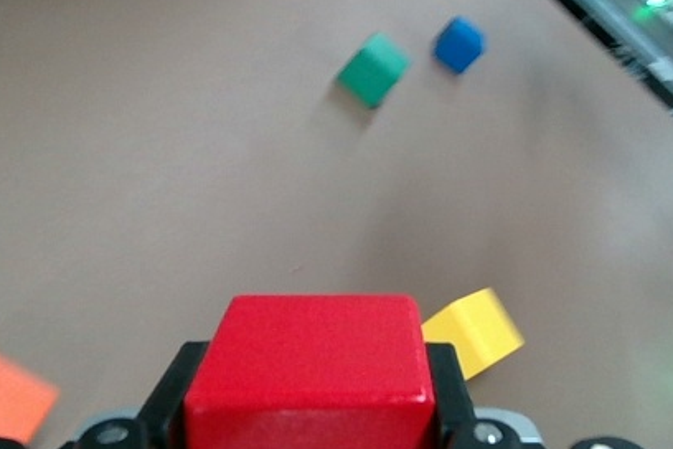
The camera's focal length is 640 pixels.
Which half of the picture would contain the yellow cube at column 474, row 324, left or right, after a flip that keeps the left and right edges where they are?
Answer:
Right.
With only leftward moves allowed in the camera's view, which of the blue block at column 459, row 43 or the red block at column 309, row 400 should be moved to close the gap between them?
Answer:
The blue block.
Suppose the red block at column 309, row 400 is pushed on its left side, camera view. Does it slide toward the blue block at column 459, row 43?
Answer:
Yes.
